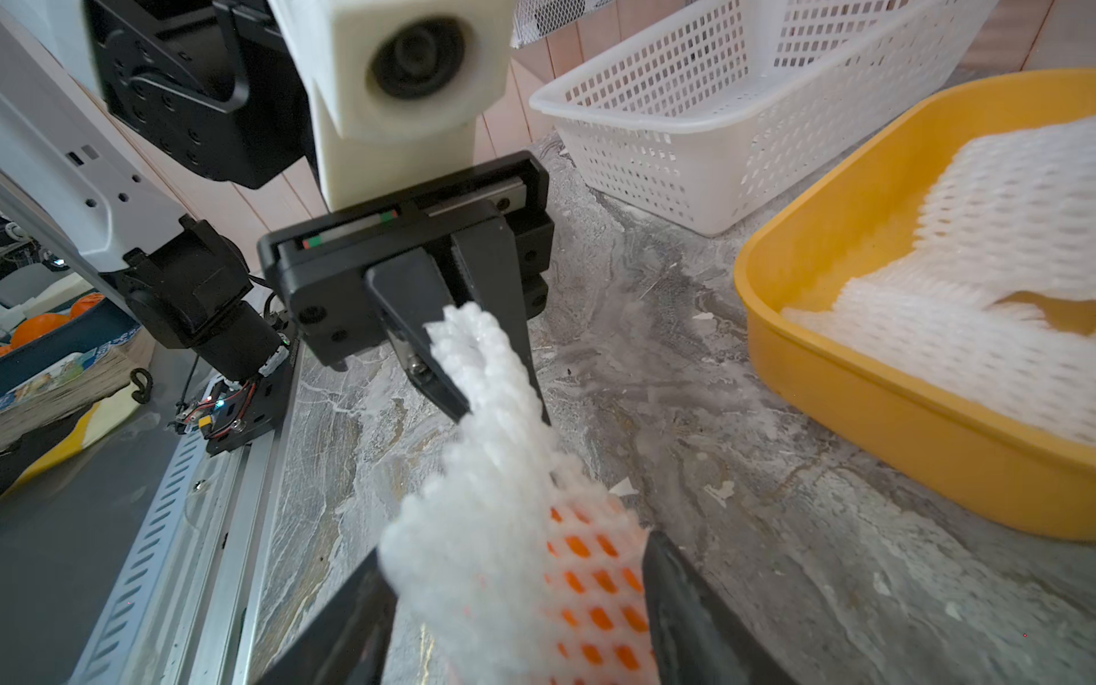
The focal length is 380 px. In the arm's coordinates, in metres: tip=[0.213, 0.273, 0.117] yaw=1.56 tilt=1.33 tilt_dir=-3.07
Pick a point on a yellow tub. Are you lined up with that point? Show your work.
Yellow tub: pixel (899, 431)
Where the gripper would land if it went straight down: (607, 659)
Gap right in the picture ≈ 0.129 m
Gap up in the picture ≈ 0.052 m
Picture right, in the arm's axes = (cos(yaw), sin(yaw)) = (cos(1.56), sin(1.56)) = (0.011, 1.000)
Picture up, in the arm's axes = (-sin(yaw), cos(yaw)) = (-1.000, 0.011)
Move = gap right × picture right + gap up × picture up = 0.129 × (0.011, 1.000) + 0.052 × (-1.000, 0.011) = (-0.051, 0.130) m
Goal = tip + move = (0.213, 0.273) + (-0.051, 0.130) = (0.162, 0.403) m
Length of the move = √((-0.051)² + 0.130²) = 0.140 m
Lined up (within 0.02 m)? 0.140 ≥ 0.02, so no
